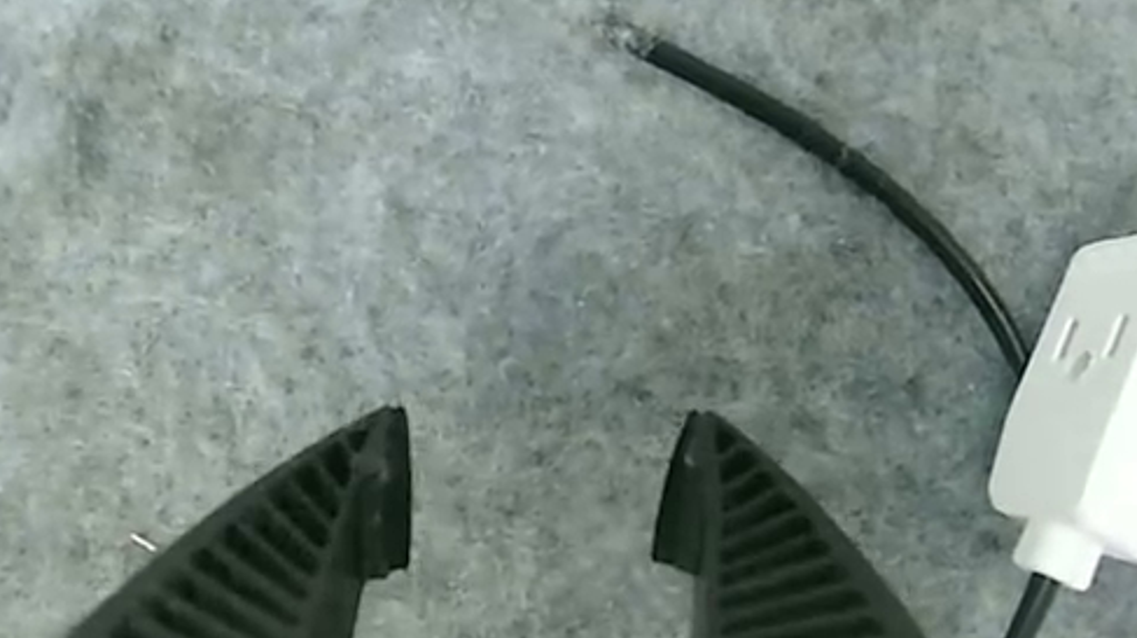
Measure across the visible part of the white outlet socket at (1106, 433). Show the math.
Physical size ~ 5.0 cm
Opposite edges: (1106, 241), (1106, 555)
Apparent size = 555 - 241 = 314 px
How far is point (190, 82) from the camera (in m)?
0.174
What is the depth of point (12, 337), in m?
0.168
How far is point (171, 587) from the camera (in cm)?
9.6
